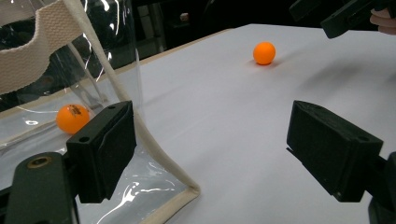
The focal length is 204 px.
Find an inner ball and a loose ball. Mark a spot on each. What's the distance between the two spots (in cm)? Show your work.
Inner ball: pixel (73, 118), depth ≈ 25.7 cm
Loose ball: pixel (264, 52), depth ≈ 36.4 cm
Gap in the image plane ≈ 30.0 cm
Depth gap = 36.4 - 25.7 = 10.7 cm
Total distance = √(gap in the image plane² + depth gap²) = √(30.0² + 10.7²) = 31.9 cm
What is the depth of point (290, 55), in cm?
41.8
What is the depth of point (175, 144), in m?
0.23
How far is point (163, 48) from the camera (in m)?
1.63
